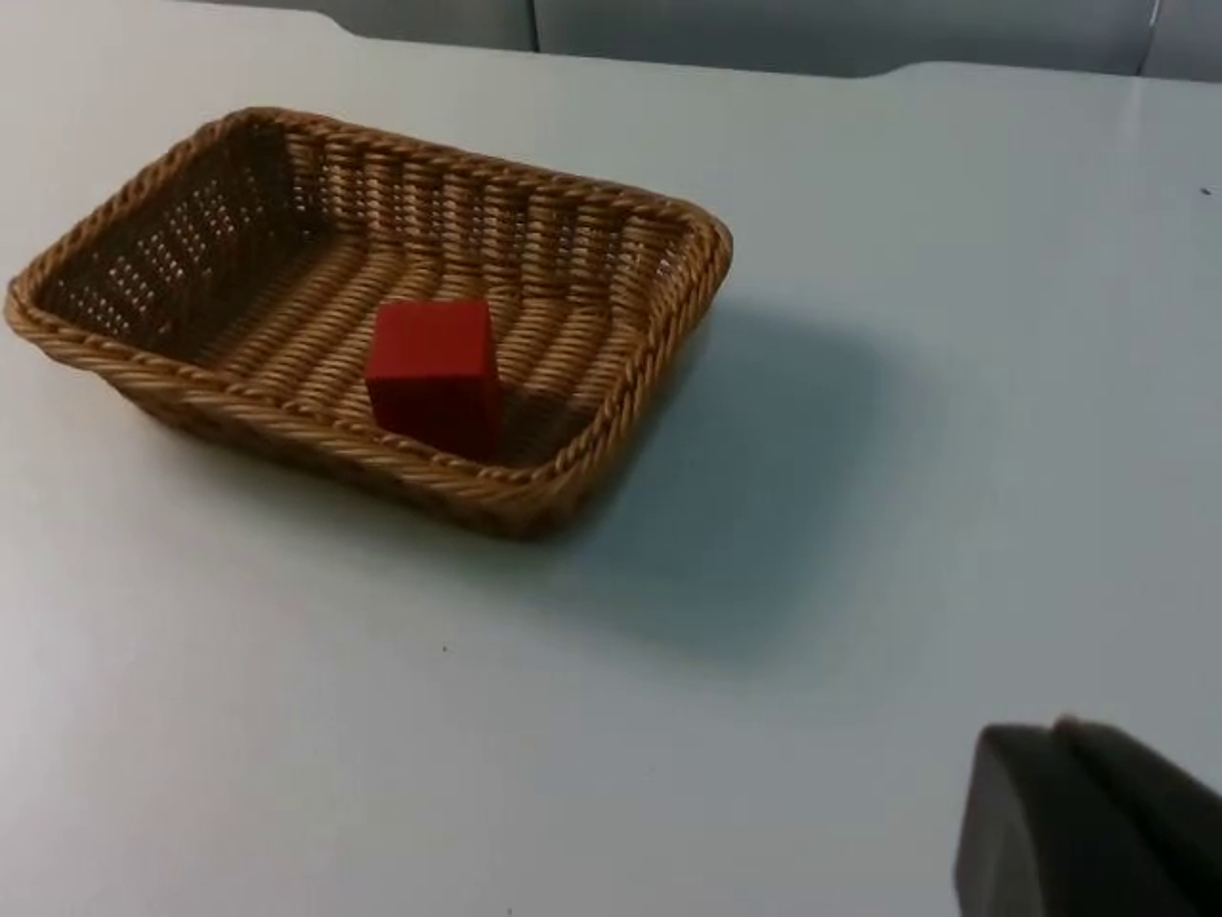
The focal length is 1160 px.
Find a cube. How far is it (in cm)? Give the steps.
Location: (434, 367)
Edge pixels: (365, 379), (497, 379)
Span in pixels = 497 − 365 = 132 px
Physical span ≈ 5.7 cm
Depth = focal length × physical span / span in pixels = 1160 × 5.7 / 132 = 50.1 cm
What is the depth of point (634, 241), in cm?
57.0
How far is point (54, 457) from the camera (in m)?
0.567
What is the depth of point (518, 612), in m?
0.487
